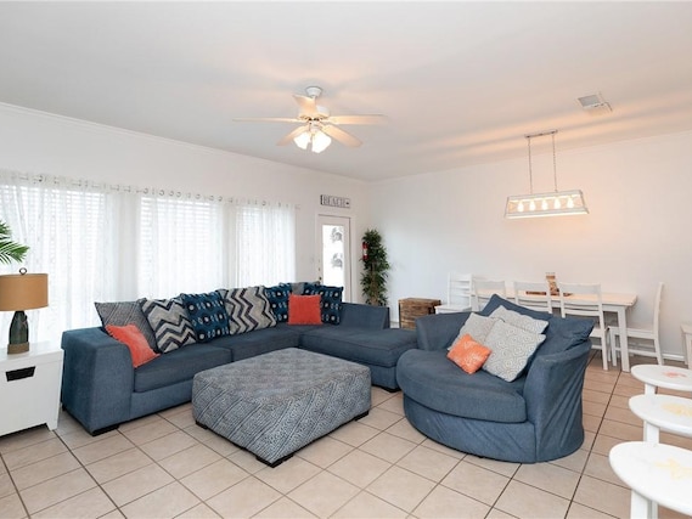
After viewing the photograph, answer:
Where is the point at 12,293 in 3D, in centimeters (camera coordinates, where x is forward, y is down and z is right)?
(266, 25, -245)

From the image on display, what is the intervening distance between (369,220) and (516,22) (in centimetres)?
502

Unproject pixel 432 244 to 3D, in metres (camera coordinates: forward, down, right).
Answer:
(6.30, -0.25, 1.46)

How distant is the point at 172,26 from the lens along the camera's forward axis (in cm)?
207

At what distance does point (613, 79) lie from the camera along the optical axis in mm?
2871

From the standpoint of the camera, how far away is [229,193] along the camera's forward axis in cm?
477

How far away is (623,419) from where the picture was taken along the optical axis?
9.66 ft

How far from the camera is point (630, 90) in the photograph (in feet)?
10.1

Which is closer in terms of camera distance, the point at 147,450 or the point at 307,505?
the point at 307,505

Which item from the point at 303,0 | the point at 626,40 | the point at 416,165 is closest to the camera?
the point at 303,0

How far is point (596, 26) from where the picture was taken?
2184mm

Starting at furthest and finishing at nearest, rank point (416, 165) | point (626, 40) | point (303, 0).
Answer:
1. point (416, 165)
2. point (626, 40)
3. point (303, 0)

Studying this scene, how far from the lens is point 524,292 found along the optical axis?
4.90 m

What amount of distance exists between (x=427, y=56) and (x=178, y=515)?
3.09 metres

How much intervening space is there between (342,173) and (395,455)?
462 centimetres

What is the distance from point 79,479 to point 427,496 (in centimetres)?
210

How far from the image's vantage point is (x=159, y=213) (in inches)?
160

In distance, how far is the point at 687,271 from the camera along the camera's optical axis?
433 centimetres

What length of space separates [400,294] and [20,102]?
18.3 feet

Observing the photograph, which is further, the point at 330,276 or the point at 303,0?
the point at 330,276

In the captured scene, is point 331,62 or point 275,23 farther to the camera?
point 331,62

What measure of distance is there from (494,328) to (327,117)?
2086 millimetres

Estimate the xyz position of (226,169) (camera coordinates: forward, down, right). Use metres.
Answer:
(4.76, -1.17, -1.55)
